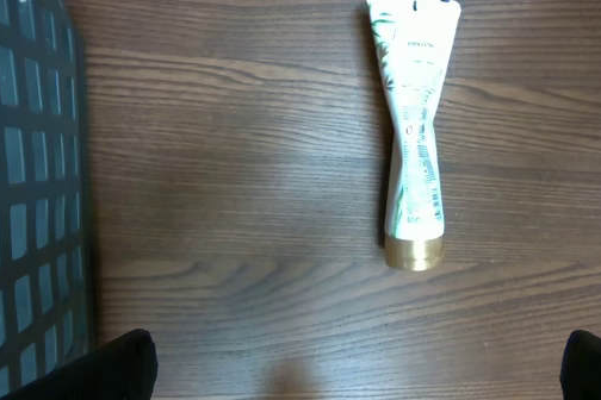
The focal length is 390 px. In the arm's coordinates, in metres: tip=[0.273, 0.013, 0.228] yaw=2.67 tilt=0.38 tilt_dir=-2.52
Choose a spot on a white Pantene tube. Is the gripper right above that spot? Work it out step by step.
White Pantene tube: at (413, 24)
Where the gripper would land: (301, 221)
Offset right in the picture ≈ 0.079 m
Offset up in the picture ≈ 0.150 m
Picture right, in the arm's axes = (cos(yaw), sin(yaw)) = (cos(2.67), sin(2.67)) = (-0.891, 0.454)
Picture up, in the arm's axes = (-sin(yaw), cos(yaw)) = (-0.454, -0.891)
Move = offset right × picture right + offset up × picture up = 0.079 × (-0.891, 0.454) + 0.150 × (-0.454, -0.891) = (-0.138, -0.098) m
New position = tip + move = (0.273, 0.013) + (-0.138, -0.098) = (0.135, -0.085) m
Length of the move = √((-0.138)² + (-0.098)²) = 0.169 m
Lined up (within 0.02 m)? 0.169 ≥ 0.02, so no
